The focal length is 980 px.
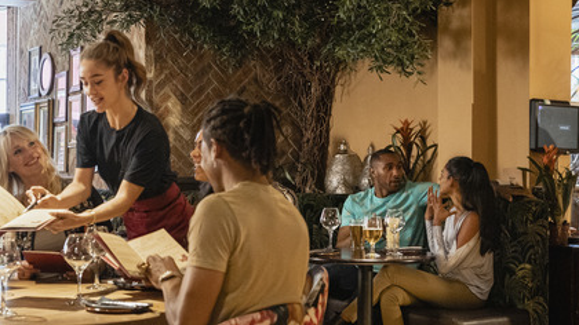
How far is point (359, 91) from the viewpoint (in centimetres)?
706

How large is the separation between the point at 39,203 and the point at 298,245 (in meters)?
1.45

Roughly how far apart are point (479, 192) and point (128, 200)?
2.10 m

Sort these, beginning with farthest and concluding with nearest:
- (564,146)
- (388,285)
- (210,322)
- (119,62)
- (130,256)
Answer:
(564,146) > (388,285) > (119,62) > (130,256) > (210,322)

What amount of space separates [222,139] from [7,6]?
9.01 meters

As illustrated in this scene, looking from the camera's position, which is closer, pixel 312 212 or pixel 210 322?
pixel 210 322

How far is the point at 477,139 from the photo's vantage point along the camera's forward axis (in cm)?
619

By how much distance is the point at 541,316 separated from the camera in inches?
207

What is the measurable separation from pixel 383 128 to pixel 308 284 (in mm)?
3872

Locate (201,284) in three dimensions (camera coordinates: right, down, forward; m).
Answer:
(-0.21, 0.30, 2.36)

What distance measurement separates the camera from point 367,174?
21.5ft

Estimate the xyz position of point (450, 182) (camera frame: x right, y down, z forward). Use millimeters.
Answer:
(833, 105, 5106)

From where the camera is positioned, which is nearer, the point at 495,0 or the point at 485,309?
the point at 485,309

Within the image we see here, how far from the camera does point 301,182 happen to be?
22.9 ft

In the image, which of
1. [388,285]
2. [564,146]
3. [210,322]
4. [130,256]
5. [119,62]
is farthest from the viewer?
[564,146]

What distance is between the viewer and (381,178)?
5.66 metres

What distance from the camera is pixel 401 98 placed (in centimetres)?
669

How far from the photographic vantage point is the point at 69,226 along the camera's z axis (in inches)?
130

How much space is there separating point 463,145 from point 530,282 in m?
1.21

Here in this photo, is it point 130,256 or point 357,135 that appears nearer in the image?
point 130,256

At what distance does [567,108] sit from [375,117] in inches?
53.1

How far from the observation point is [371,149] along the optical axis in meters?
6.86

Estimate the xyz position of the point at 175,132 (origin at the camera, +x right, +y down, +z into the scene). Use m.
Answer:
(-0.82, -0.21, 7.08)
